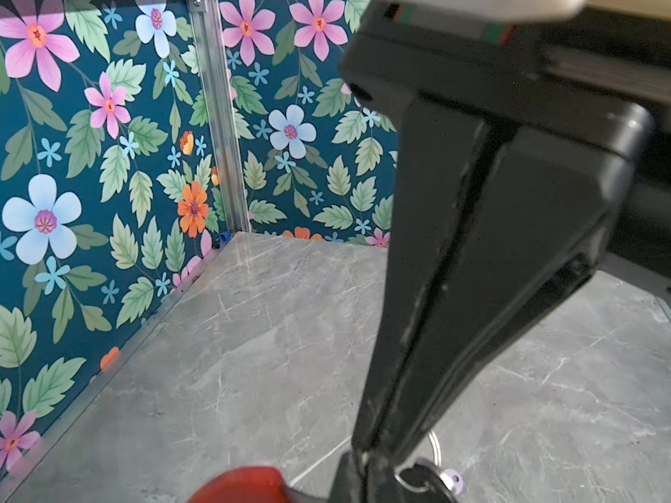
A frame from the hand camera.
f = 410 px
[request] Which is nearest the camera out of the surface at (x=141, y=136) and the surface at (x=285, y=491)? Reply in plain English.
[reply] I'd say the surface at (x=285, y=491).
[request] Which is nearest the camera out of the surface at (x=15, y=387) and the surface at (x=379, y=336)? Reply in plain English.
[reply] I'd say the surface at (x=379, y=336).
[request] Which is nearest the camera out of the surface at (x=521, y=489) and the surface at (x=67, y=154)? Reply in plain English.
[reply] I'd say the surface at (x=521, y=489).
[request] Estimate the distance from the camera to the surface at (x=323, y=446). (in cm) Reply in plain English.
[reply] I'd estimate 43.0 cm.
[request] Please compute the straight-line distance between the surface at (x=67, y=154) and the surface at (x=15, y=387). (in cm) Reply in plain English.
[reply] ~23.3 cm
